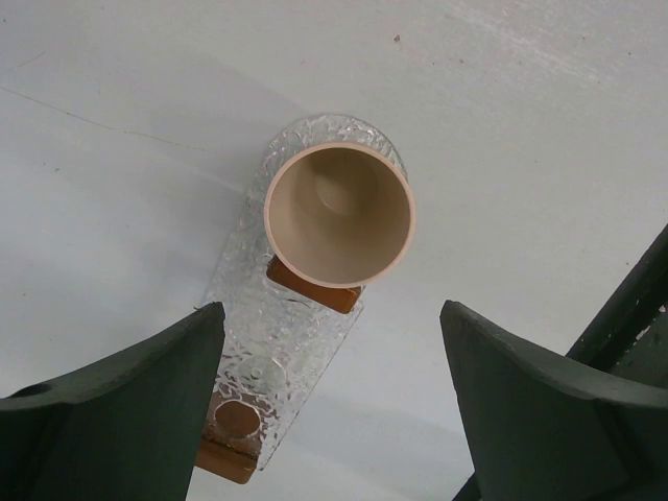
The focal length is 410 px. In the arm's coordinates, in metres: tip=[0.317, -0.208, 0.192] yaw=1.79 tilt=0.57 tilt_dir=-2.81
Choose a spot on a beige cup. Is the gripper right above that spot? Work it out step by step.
Beige cup: at (339, 206)
Where the gripper would land: (352, 205)
Offset right in the image ≈ -0.009 m
Offset up in the image ≈ 0.000 m
Image right, in the arm's axes = (cos(yaw), sin(yaw)) = (cos(1.79), sin(1.79)) = (-0.217, 0.976)
Image up, in the arm's axes = (-sin(yaw), cos(yaw)) = (-0.976, -0.217)
Move = offset right * image right + offset up * image up = -0.009 * (-0.217, 0.976) + 0.000 * (-0.976, -0.217) = (0.002, -0.009) m
Target = tip + move = (0.317, -0.208) + (0.002, -0.009) = (0.319, -0.217) m
Length of the move = sqrt(0.002^2 + (-0.009)^2) = 0.009 m
Lined up (within 0.02 m)? 0.009 < 0.02, so yes
